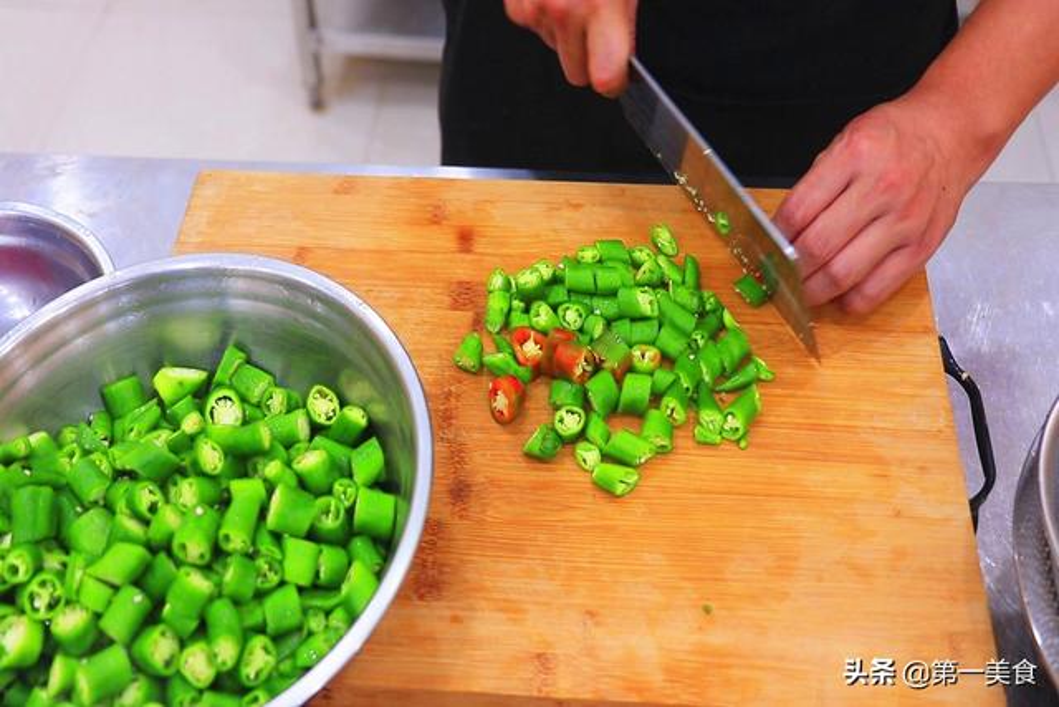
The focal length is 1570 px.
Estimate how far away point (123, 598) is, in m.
0.84
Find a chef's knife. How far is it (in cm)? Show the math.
Pixel: (717, 196)
Edges: (631, 63), (816, 358)
Size in the image = √((816 − 631)² + (358 − 63)²) = 348 px
Physical size ≈ 22.4 cm
Depth = focal length × physical size / size in the image = 1570 × 22.4 / 348 = 101.1 cm
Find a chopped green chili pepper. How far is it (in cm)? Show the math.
Pixel: (224, 633)
Edges: (220, 598), (227, 669)
Size in the image = √((227 − 220)² + (669 − 598)²) = 71 px
Physical size ≈ 3.9 cm
Depth = focal length × physical size / size in the image = 1570 × 3.9 / 71 = 86.2 cm
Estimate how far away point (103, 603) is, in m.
0.84
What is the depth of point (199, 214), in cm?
108.5
